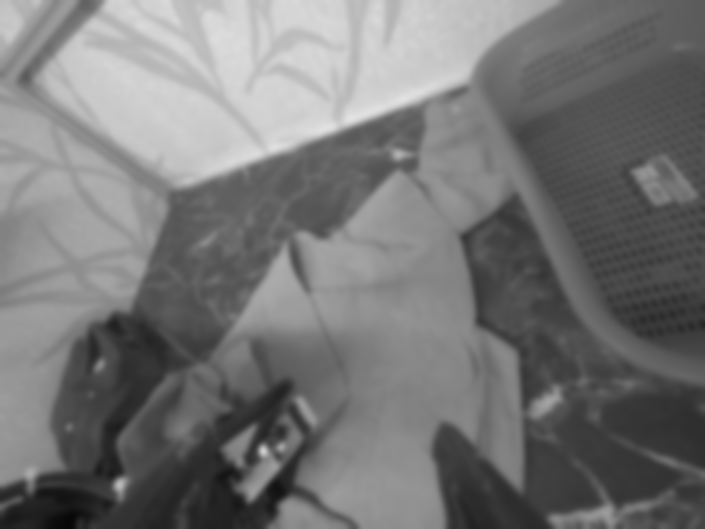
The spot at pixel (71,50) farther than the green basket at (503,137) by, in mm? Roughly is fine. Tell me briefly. 198 mm.
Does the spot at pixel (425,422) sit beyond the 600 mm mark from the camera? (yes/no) No.
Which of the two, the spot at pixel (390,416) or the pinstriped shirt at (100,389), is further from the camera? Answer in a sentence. It's the pinstriped shirt at (100,389).
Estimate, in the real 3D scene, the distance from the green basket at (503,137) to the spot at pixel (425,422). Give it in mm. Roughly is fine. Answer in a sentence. The distance is about 292 mm.
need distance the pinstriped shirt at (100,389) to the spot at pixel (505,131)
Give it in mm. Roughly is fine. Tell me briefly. About 717 mm.
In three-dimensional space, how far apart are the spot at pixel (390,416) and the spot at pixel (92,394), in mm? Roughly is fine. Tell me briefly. Roughly 546 mm in a straight line.
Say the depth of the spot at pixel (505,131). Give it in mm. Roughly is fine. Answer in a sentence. It's roughly 328 mm from the lens.
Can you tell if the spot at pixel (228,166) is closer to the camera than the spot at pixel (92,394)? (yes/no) No.
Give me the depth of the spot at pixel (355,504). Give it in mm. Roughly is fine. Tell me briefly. 324 mm or so.
